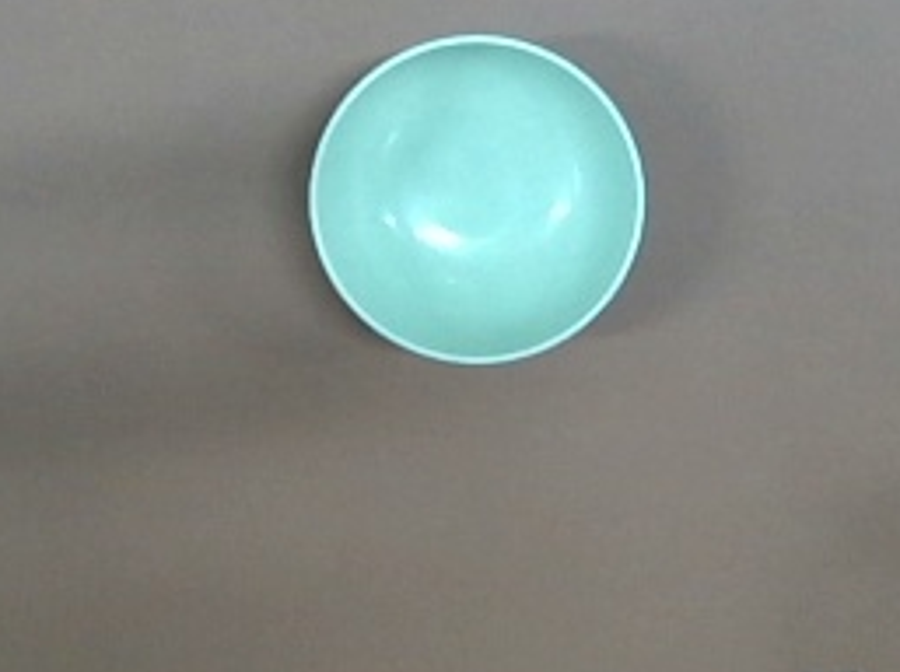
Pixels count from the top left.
the green bowl width (real) ... 13.8 cm
the green bowl distance from viewpoint ... 58.8 cm
